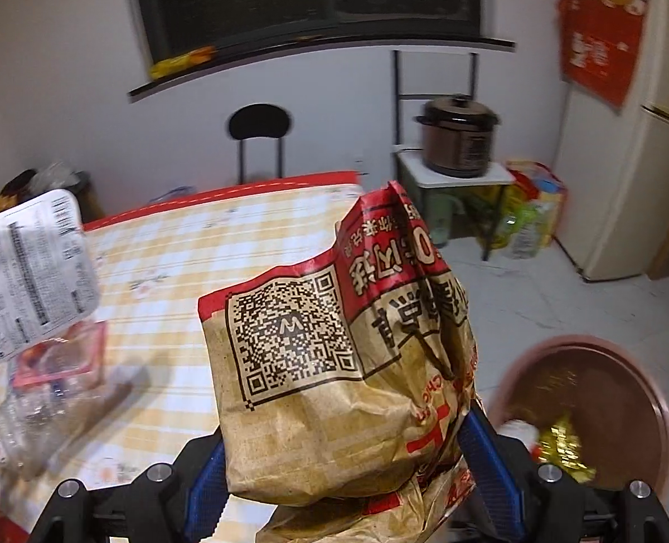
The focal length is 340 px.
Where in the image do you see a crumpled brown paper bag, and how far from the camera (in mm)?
(343,390), 83 mm

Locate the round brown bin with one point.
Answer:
(650, 390)

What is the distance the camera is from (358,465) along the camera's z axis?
78 millimetres

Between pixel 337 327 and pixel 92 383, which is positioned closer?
pixel 337 327

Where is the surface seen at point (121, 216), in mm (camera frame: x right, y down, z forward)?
(-470, -136, 651)

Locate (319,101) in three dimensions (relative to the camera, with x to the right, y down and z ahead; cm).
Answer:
(-6.8, -69.2, 127.1)

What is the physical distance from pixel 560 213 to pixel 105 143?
6.877 feet

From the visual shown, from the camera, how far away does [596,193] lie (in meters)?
1.103

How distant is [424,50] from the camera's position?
1149mm

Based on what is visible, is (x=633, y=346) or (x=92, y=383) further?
(x=633, y=346)

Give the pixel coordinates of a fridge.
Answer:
(650, 128)

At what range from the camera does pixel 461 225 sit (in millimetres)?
1547

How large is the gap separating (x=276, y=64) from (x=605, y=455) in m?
1.472

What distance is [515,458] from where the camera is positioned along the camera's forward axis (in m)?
0.071

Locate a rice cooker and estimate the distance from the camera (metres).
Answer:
(460, 136), 1.027 metres

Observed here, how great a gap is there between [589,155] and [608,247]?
404 millimetres

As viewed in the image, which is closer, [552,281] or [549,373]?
[549,373]

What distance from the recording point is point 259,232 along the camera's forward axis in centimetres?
50.4

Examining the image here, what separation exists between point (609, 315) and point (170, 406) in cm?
159.2

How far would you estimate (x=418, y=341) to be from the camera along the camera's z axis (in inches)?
3.49

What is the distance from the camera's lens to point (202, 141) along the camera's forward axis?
51.00 inches
